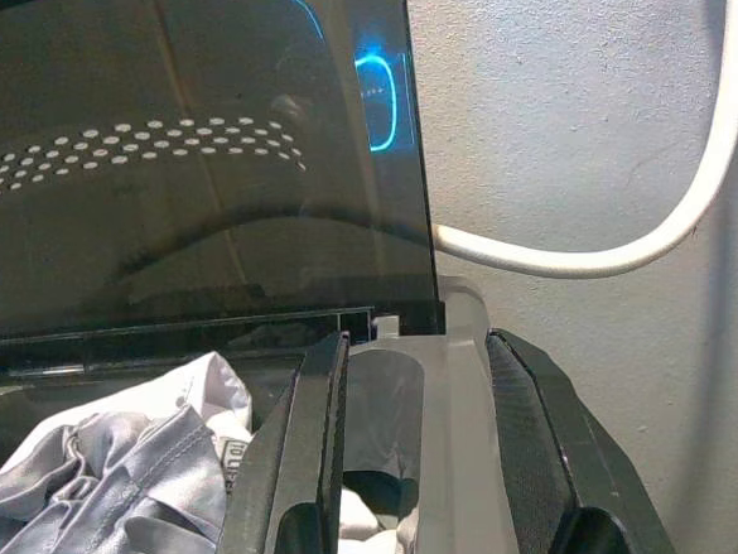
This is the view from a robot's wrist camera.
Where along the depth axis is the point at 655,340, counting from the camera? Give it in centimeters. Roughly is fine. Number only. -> 54
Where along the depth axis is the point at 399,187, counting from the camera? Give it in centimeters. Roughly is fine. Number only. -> 32
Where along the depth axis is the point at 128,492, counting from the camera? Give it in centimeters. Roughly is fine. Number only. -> 22
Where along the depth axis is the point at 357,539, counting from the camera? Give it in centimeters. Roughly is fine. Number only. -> 28
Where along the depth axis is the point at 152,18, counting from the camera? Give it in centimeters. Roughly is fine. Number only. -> 32
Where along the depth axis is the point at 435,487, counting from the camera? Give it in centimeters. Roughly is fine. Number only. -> 18
